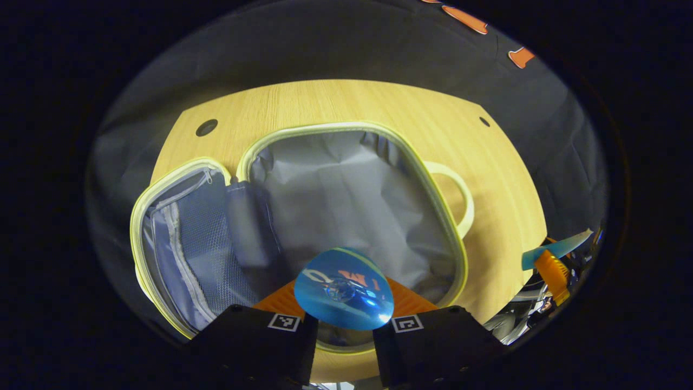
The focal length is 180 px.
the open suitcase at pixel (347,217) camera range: 10 in
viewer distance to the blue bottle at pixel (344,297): 3 in
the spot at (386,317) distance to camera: 3 in
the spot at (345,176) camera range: 11 in
